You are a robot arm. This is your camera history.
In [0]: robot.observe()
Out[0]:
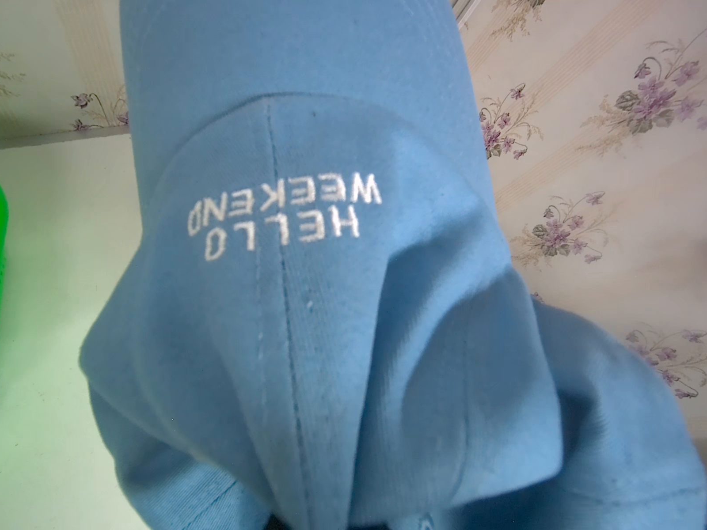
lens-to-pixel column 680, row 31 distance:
16.0 inches
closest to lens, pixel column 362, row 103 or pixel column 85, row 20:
pixel column 362, row 103
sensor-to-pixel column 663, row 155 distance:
17.9 inches
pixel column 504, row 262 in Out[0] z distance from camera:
3.8 inches
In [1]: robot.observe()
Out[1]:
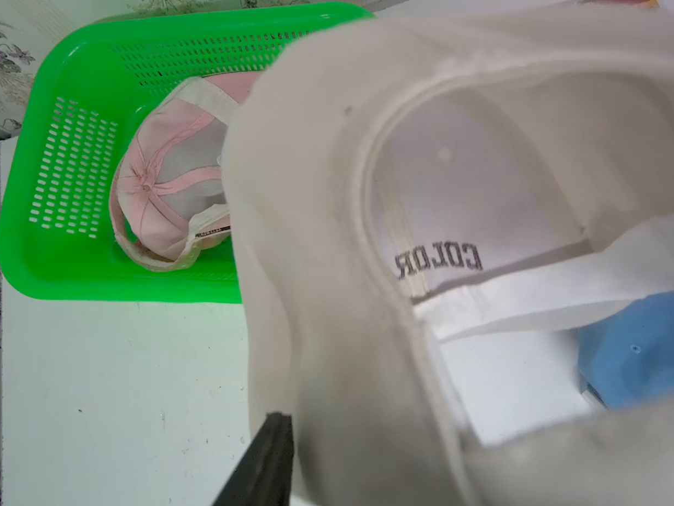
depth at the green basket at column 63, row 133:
15.8 inches
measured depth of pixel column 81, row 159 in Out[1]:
16.5 inches
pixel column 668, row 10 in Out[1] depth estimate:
14.5 inches
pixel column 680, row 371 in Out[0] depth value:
20.5 inches
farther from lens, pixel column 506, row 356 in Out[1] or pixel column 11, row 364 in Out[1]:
pixel column 11, row 364 in Out[1]
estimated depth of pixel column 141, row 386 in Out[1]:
16.4 inches
